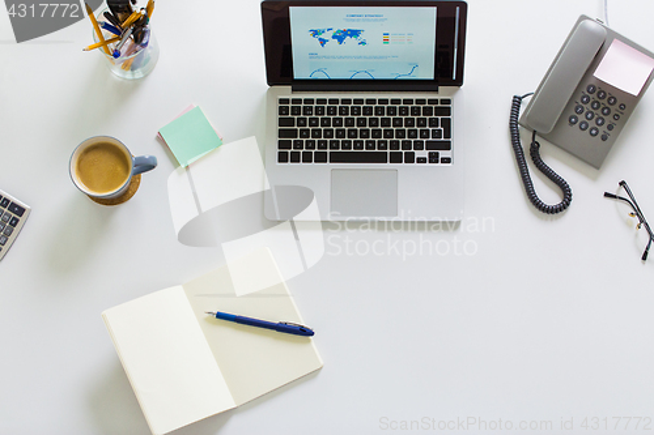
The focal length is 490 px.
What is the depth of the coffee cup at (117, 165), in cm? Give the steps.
Edge pixels: (68, 165), (157, 165)
Physical size across the line of sight ~ 16.9 cm
Apparent size = 157 - 68 = 89 px
Distance = focal length * physical size / apparent size = 490 * 16.9 / 89 = 93.0 cm
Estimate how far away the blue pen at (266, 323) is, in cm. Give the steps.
Edge pixels: (205, 312), (314, 332)
Physical size across the line of sight ~ 20.9 cm
Apparent size = sqrt((314 - 205)**2 + (332 - 312)**2) = 111 px
Distance = focal length * physical size / apparent size = 490 * 20.9 / 111 = 92.3 cm
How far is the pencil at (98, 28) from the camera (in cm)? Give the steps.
Edge pixels: (85, 1), (108, 54)
Physical size across the line of sight ~ 10.9 cm
Apparent size = sqrt((108 - 85)**2 + (54 - 1)**2) = 58 px
Distance = focal length * physical size / apparent size = 490 * 10.9 / 58 = 92.1 cm
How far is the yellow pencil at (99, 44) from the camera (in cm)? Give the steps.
Edge pixels: (84, 51), (119, 37)
Physical size across the line of sight ~ 7.0 cm
Apparent size = sqrt((119 - 84)**2 + (51 - 37)**2) = 38 px
Distance = focal length * physical size / apparent size = 490 * 7.0 / 38 = 90.3 cm
